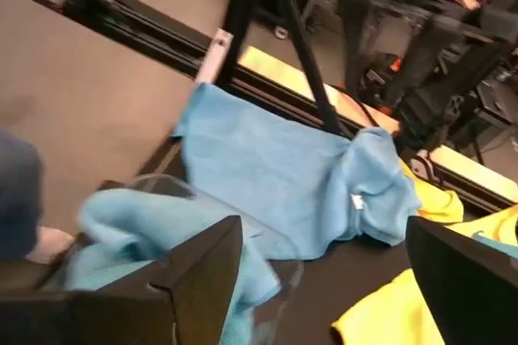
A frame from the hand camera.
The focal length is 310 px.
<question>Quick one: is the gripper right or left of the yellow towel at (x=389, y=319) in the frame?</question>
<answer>Left.</answer>
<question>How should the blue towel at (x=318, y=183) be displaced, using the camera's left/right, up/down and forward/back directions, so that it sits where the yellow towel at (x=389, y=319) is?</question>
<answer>3.1 inches to the right, then 6.5 inches down, then 4.1 inches back.</answer>
